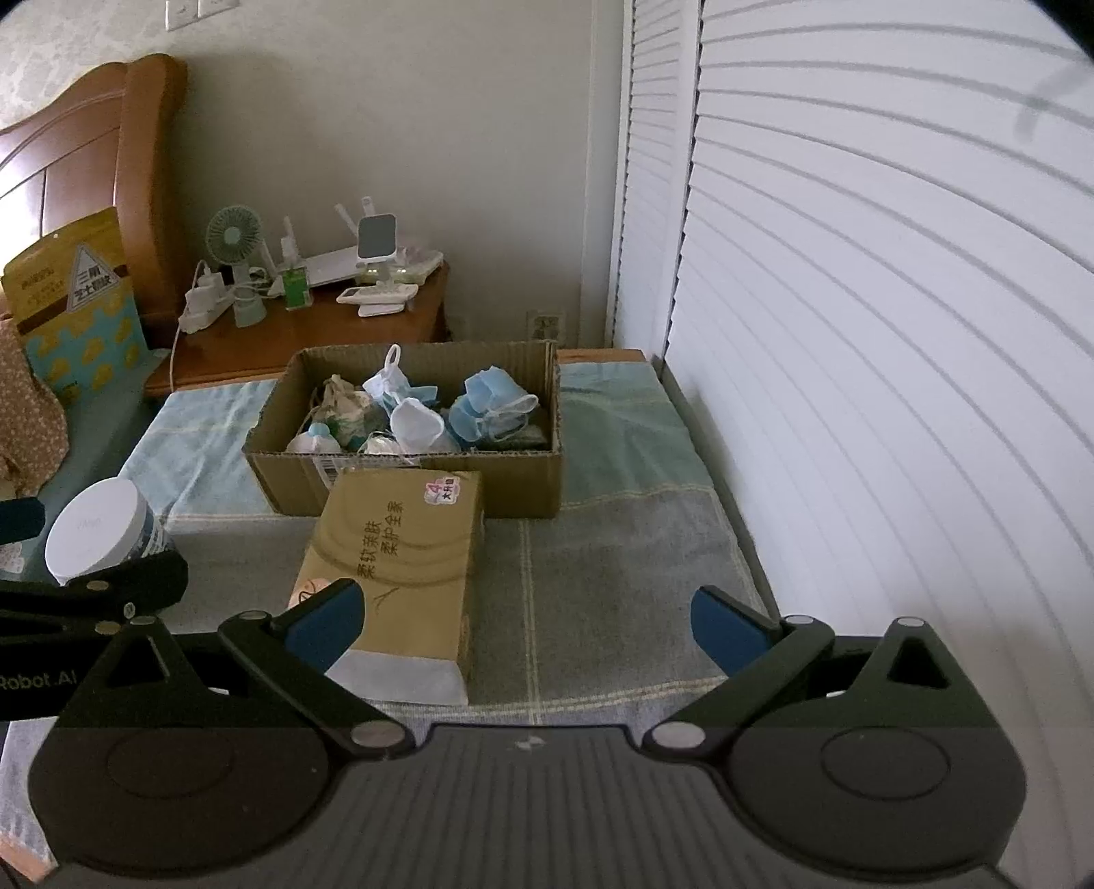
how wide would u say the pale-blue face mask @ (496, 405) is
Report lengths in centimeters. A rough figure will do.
5 cm.

